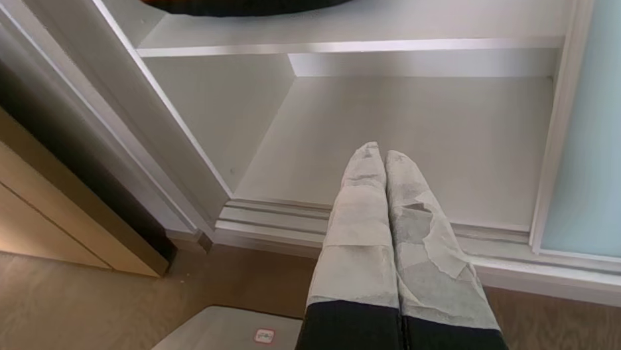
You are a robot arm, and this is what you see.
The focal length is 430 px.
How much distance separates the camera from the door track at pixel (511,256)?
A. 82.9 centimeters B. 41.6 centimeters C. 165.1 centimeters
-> A.
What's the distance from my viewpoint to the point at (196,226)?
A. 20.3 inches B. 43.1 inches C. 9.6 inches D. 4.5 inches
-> B.
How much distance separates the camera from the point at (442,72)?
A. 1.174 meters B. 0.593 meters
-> A.
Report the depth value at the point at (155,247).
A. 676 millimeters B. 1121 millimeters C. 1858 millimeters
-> B.
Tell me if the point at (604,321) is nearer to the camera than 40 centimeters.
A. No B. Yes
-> A.
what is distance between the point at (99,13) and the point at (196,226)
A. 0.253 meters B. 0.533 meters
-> B.
